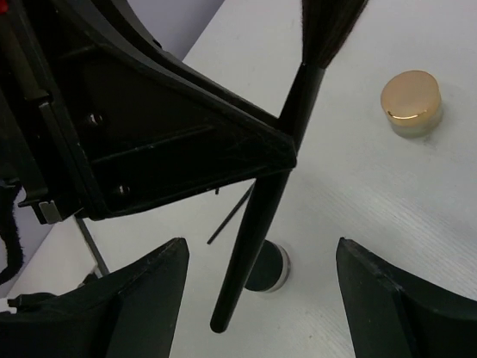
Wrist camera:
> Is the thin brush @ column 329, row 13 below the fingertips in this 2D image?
No
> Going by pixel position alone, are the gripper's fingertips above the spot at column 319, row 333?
Yes
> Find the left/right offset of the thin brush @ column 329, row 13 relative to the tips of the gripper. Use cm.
Right 2.3 cm
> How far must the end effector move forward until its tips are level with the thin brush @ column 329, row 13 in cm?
Approximately 4.2 cm
